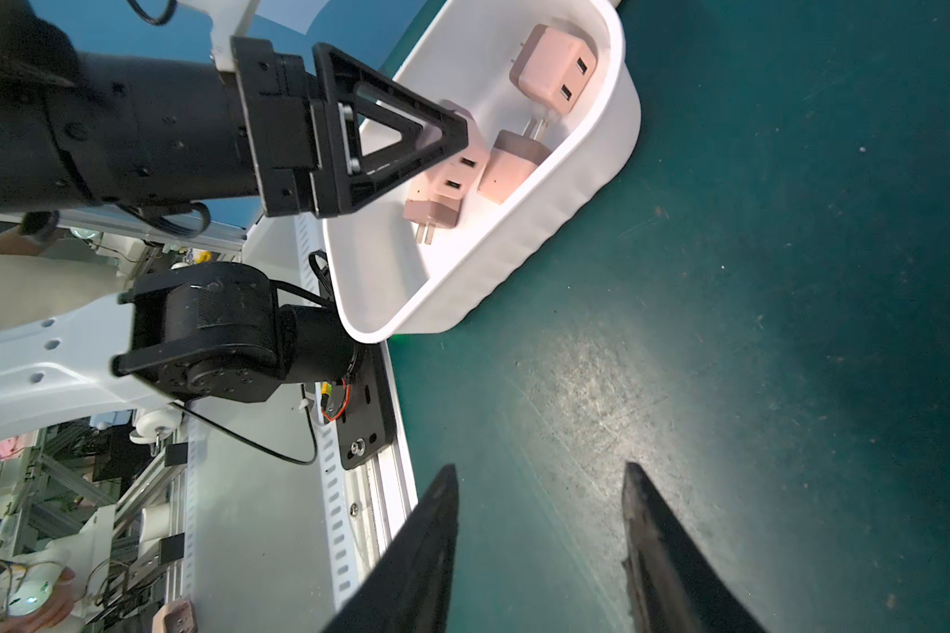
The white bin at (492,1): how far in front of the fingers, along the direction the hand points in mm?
235
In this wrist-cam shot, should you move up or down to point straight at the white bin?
up
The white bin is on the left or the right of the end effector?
left
